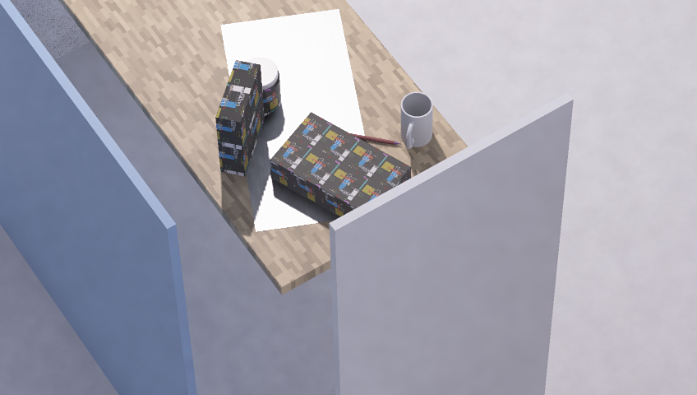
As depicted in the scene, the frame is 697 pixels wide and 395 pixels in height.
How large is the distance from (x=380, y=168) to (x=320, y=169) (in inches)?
4.89

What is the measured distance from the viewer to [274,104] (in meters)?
5.579

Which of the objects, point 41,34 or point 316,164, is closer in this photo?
point 316,164

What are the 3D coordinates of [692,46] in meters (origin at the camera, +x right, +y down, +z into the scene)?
(0.881, -0.386, 6.630)

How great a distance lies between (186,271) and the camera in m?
6.265

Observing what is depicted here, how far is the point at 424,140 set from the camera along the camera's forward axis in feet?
18.154

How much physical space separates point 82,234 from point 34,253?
59.7 centimetres

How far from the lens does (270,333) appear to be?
20.222ft

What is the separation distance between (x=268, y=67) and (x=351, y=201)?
36.7 centimetres

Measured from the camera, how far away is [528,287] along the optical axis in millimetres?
5452

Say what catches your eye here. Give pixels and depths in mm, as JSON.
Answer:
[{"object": "box", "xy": [334, 166], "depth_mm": 5436}, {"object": "pen", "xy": [376, 139], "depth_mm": 5548}]

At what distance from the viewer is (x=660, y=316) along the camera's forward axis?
617.6 cm

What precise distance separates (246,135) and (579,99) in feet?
4.477

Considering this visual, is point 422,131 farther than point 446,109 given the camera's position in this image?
No

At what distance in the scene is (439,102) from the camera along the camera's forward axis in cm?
654.1

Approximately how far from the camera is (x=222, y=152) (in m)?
5.455

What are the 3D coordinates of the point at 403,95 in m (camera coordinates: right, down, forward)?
(0.119, -0.220, 5.624)
